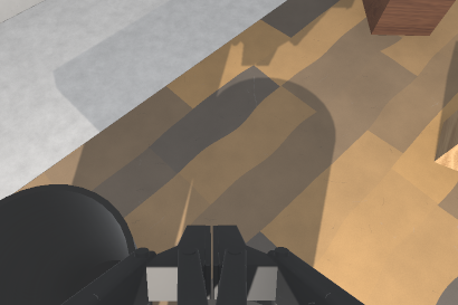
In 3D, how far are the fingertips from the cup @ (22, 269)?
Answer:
11.0 centimetres.
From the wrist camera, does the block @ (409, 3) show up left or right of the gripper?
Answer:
Right.
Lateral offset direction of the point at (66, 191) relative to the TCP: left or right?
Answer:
Left.
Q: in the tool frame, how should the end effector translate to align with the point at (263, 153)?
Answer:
4.5 centimetres right and 1.4 centimetres up.
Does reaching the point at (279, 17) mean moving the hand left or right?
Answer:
Right.
